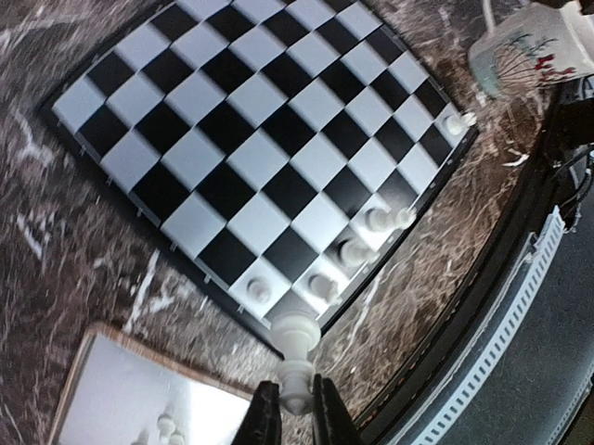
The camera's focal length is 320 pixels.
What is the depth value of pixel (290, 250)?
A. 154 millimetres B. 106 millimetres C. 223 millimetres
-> C
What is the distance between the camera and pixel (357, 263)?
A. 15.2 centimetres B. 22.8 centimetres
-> B
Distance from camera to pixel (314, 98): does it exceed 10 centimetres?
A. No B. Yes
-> B
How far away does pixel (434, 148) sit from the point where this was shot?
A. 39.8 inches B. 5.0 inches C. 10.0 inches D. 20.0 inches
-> C
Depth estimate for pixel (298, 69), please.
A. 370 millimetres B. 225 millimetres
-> B
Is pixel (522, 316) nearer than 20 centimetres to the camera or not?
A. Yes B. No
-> B
